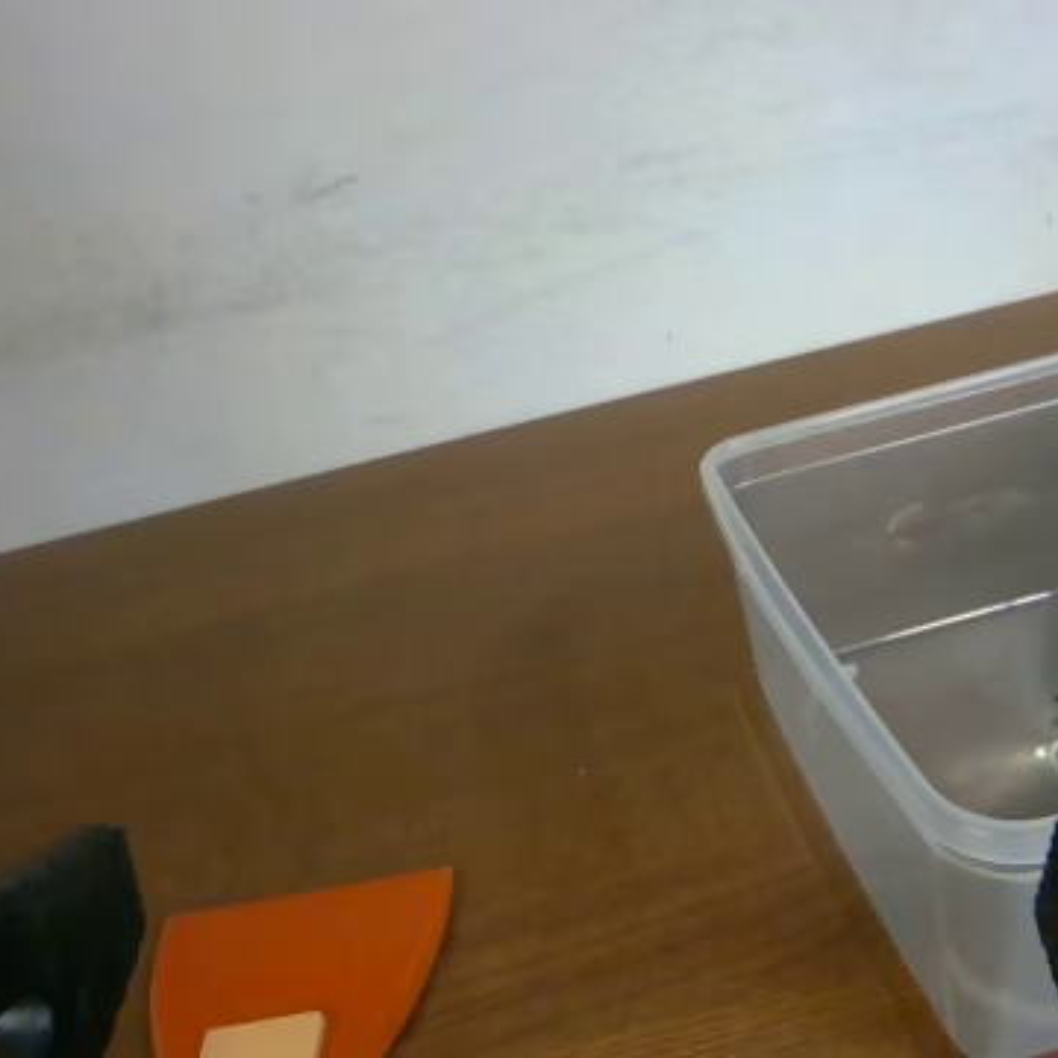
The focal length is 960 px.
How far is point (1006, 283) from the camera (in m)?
0.645
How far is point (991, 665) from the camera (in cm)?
35.3
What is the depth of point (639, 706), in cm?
37.0
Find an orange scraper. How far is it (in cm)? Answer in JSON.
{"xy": [330, 953], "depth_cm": 29.0}
